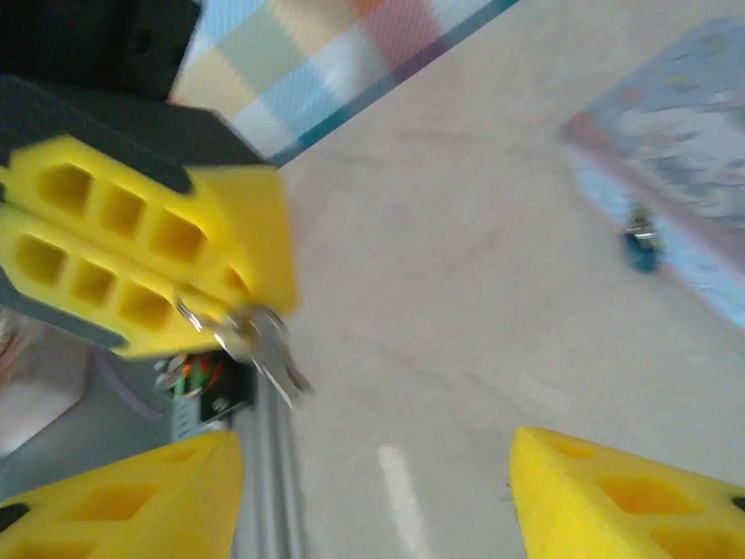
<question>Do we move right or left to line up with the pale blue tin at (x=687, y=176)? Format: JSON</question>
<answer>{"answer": "right"}</answer>
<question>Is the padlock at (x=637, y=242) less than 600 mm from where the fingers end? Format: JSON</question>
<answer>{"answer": true}</answer>
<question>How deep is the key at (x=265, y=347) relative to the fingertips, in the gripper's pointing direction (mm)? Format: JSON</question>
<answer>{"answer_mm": 19}</answer>
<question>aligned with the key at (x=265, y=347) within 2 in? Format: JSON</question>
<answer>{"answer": true}</answer>
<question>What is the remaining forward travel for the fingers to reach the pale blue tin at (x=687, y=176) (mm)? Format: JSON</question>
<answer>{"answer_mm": 197}</answer>
